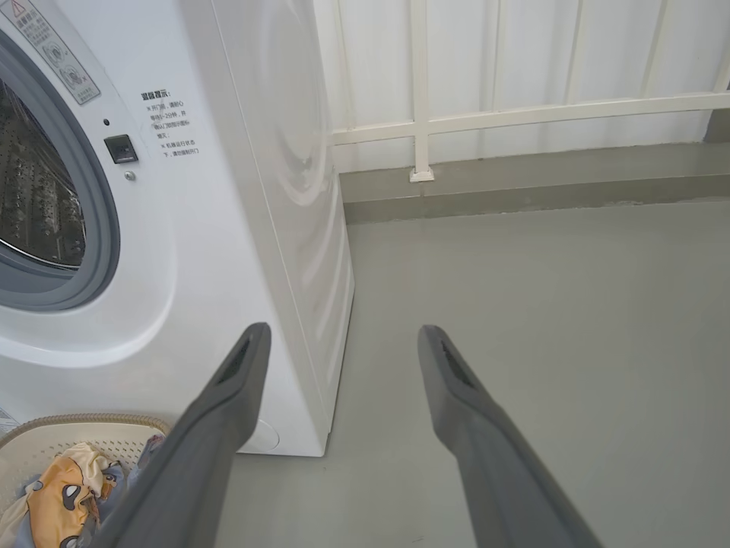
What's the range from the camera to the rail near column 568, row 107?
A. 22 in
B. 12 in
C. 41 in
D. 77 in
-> C. 41 in
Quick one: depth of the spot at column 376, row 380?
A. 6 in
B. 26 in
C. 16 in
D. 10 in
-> B. 26 in
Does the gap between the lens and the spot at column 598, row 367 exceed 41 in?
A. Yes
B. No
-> B. No
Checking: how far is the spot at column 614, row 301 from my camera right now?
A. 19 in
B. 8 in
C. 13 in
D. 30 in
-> D. 30 in
